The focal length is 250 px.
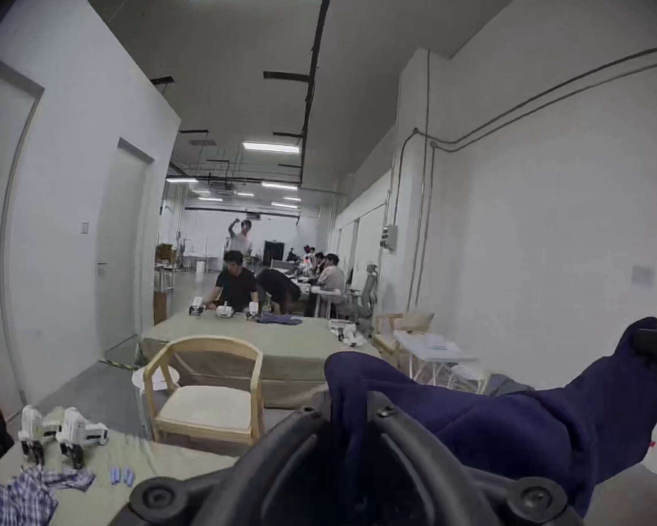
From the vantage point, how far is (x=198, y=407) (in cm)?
101.8

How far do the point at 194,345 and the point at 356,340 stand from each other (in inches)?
54.16

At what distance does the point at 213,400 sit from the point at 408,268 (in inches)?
120.89

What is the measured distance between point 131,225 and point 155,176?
76.5 centimetres

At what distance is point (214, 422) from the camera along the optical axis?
3.048 ft

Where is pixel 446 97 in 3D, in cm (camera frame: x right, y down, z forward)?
(193.0, -293.0, 346.3)

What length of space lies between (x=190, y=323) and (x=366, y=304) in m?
2.65

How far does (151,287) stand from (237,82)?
4.76 meters

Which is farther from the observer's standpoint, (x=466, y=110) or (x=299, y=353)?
(x=466, y=110)

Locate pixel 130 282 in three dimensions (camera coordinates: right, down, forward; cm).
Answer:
(-252.7, 16.8, 257.7)

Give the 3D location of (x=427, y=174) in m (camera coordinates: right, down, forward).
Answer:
(1.472, -1.373, 3.513)

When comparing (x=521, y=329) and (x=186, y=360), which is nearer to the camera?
(x=186, y=360)

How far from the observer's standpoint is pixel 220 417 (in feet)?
3.21

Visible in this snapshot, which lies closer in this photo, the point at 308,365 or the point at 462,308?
the point at 308,365

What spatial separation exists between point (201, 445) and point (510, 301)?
2.80 meters

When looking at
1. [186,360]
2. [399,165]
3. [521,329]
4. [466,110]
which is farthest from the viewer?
[399,165]

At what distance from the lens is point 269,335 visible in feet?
7.02

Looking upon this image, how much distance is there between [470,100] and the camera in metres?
2.94

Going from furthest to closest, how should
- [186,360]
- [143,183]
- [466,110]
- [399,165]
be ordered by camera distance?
[399,165]
[466,110]
[143,183]
[186,360]

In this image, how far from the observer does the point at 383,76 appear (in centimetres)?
428.5

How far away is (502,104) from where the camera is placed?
226.8cm

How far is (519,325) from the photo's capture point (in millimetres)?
1931

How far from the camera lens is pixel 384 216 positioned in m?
4.50
